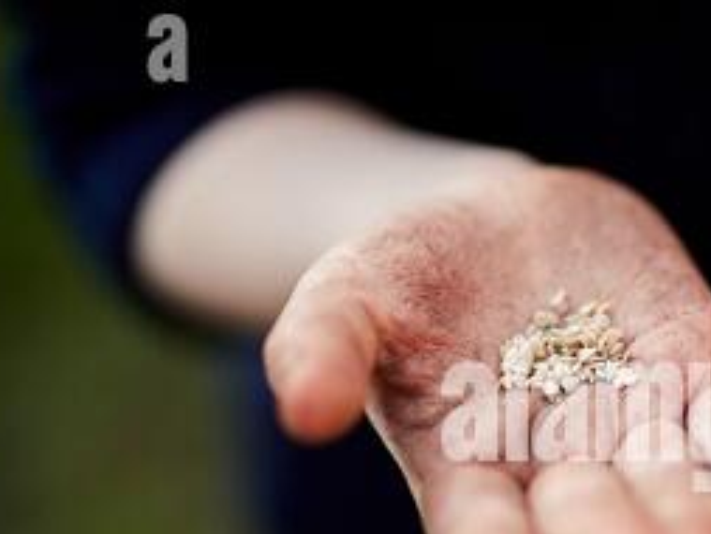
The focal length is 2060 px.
The pile of small seeds — how wide is it in reality, in meters? The pile of small seeds: about 0.022 metres.
